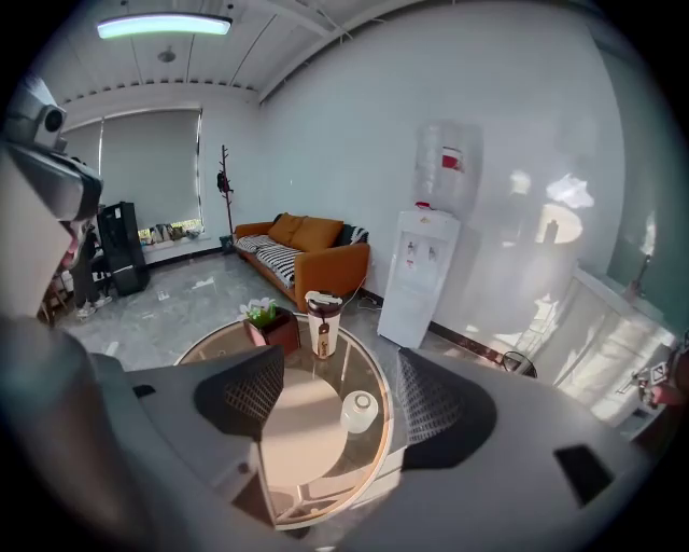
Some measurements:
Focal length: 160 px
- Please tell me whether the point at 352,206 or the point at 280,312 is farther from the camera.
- The point at 352,206.
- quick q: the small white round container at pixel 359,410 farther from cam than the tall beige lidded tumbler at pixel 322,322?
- No.
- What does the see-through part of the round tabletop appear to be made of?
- It appears to be made of glass.
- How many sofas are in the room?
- One sofa
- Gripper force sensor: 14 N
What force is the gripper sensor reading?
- 14 N
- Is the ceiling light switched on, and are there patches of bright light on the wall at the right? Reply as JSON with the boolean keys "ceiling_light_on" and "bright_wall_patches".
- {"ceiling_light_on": true, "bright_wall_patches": true}
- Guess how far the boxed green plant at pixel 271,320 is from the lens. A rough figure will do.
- 0.41 m.
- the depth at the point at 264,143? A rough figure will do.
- 2.23 m.
